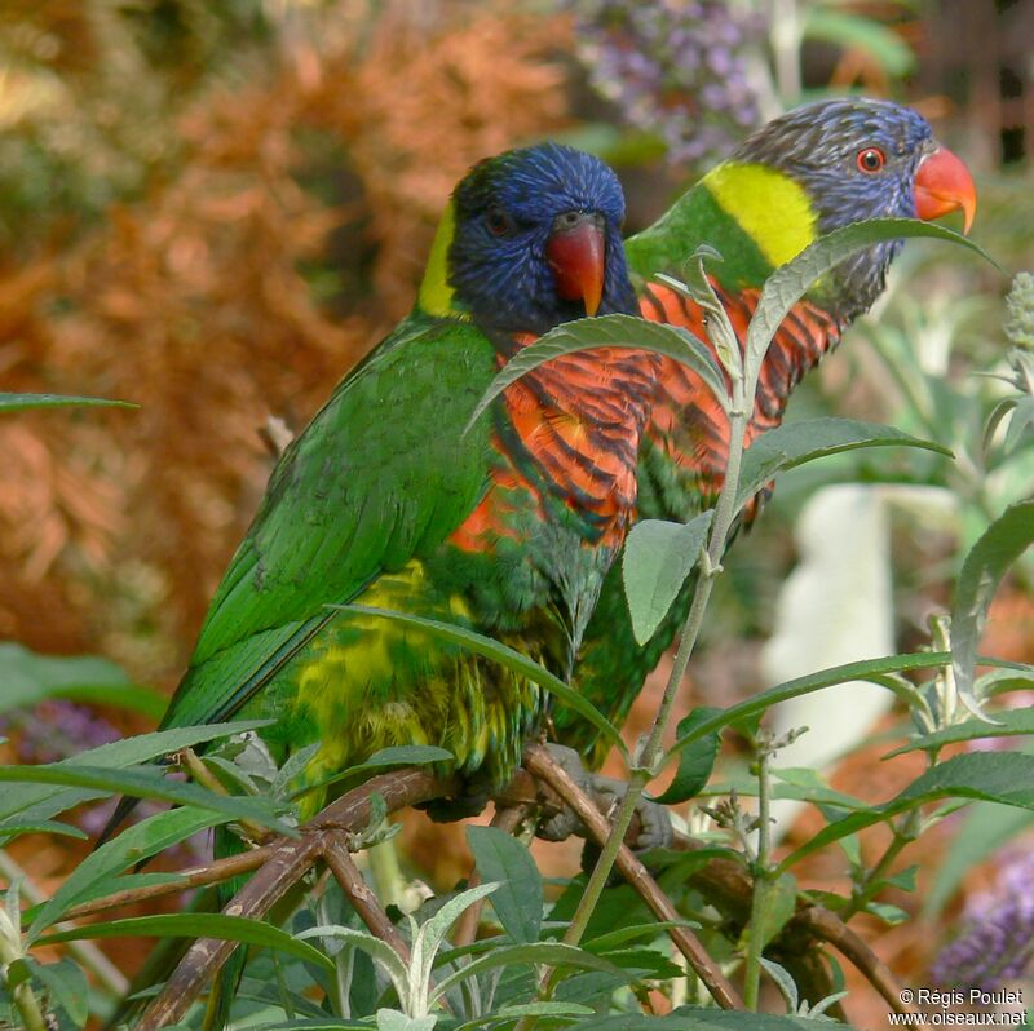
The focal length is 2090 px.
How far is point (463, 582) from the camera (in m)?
0.799
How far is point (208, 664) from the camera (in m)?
0.814
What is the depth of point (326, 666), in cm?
79.5
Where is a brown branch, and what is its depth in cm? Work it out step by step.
Pixel: (635, 876)
Opposite edges: (531, 744), (738, 1008)
Size in pixels = sqrt((738 - 531)**2 + (1008 - 744)**2) = 335 px
True size ~ 9.2 cm
Depth = focal length * true size / size in pixels = 2090 * 9.2 / 335 = 57.4 cm
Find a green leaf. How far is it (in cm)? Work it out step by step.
Pixel: (503, 660)
Opposite edges: (328, 606), (627, 749)
Size in pixels = sqrt((627 - 328)**2 + (749 - 606)**2) = 331 px
True size ~ 8.4 cm
Depth = focal length * true size / size in pixels = 2090 * 8.4 / 331 = 53.0 cm
